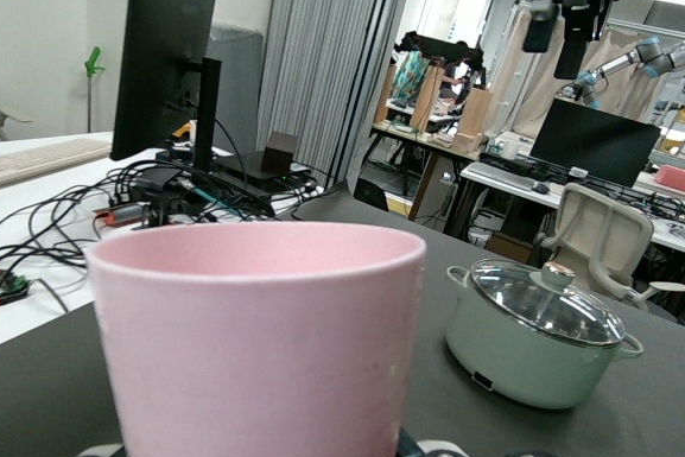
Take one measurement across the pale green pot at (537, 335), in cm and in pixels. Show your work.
Actual size ~ 21.8 cm
Edge pixels: (469, 373), (574, 286)
Size in pixels = sqrt((574 - 469)**2 + (373 - 286)**2) = 136 px
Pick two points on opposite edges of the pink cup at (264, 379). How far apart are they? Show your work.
Actual size ~ 5.8 cm
Edge pixels: (109, 379), (406, 379)
Size in pixels = 406 - 109 = 297 px
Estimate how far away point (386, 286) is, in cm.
7.8
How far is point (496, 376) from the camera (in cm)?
67.5
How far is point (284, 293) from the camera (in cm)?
6.9
